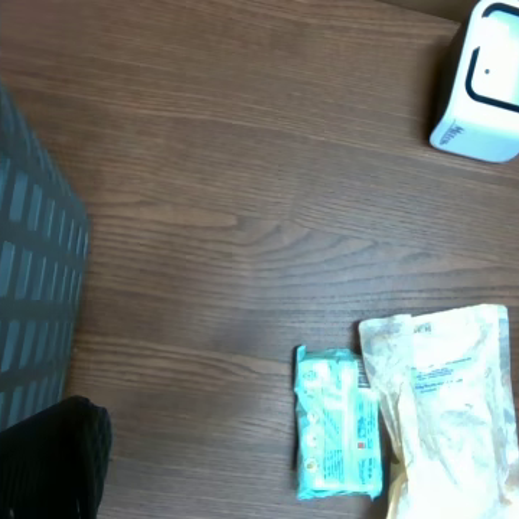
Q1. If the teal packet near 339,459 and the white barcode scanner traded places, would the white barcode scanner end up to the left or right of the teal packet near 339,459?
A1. left

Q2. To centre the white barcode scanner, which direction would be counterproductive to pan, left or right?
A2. left

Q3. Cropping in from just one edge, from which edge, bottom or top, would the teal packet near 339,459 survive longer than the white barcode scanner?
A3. top

